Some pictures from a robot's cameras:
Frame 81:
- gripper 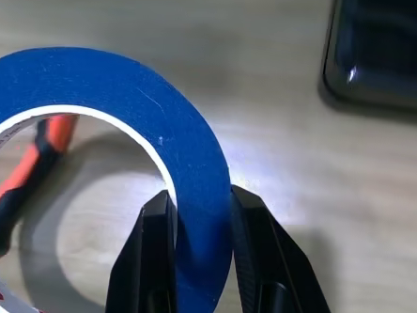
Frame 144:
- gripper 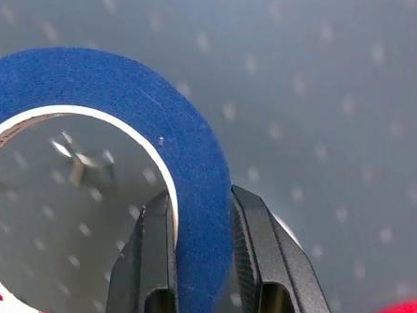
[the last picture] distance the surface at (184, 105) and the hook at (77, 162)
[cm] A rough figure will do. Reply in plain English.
The straight-line distance between the surface at (184, 105) and the hook at (77, 162) is 15 centimeters.
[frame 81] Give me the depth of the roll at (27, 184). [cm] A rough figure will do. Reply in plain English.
The camera is separated from the roll at (27, 184) by 20 centimeters.
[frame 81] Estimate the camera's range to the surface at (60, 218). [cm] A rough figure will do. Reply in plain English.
From the lens, the surface at (60, 218) is about 19 centimeters away.
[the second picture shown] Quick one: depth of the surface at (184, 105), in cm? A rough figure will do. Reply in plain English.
The distance from the camera to the surface at (184, 105) is 12 centimeters.
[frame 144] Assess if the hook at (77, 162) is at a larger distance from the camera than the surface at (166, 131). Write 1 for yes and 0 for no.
1
